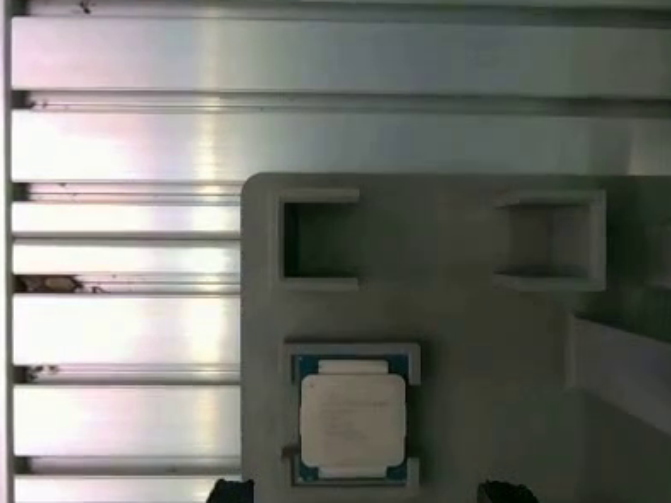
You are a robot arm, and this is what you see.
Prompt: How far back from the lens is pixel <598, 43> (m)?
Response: 0.294 meters

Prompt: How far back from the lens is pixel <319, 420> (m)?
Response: 0.273 meters

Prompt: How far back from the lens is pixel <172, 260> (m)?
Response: 0.291 meters

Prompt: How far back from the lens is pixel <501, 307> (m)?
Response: 0.291 meters

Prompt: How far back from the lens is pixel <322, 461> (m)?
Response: 0.274 meters

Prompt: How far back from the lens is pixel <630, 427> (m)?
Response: 0.295 meters

